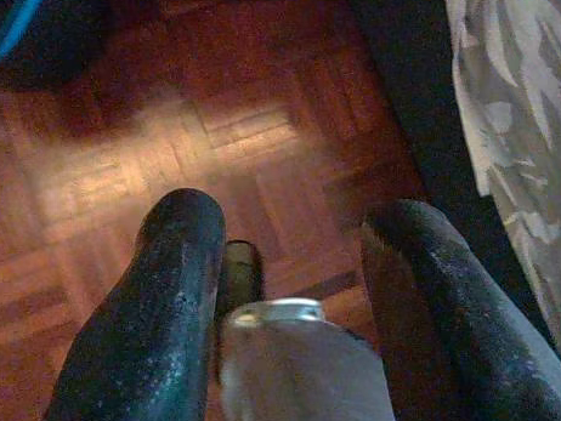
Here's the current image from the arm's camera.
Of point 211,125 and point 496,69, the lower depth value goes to point 496,69.
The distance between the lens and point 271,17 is 67.6 cm.
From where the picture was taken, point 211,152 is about 66.5 cm away.
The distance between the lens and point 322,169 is 68.1 cm.
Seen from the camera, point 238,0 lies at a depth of 67.1 cm.
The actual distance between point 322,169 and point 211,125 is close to 16.1 cm.
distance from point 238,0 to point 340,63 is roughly 16.5 cm
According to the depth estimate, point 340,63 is 68.5 cm from the camera.
